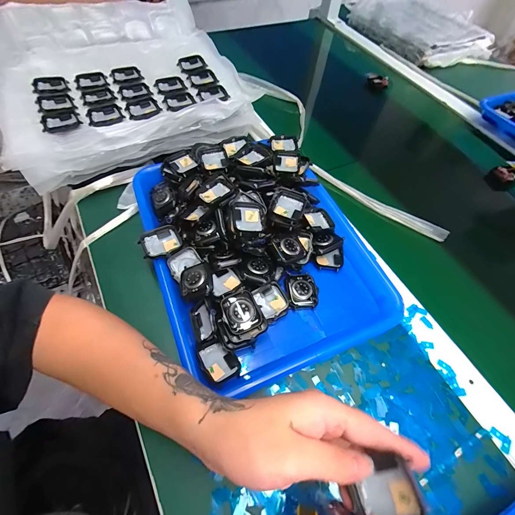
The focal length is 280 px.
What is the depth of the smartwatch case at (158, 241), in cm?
33.1
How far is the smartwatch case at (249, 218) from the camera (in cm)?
33.5
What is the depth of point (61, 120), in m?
0.388
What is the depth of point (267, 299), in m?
0.308
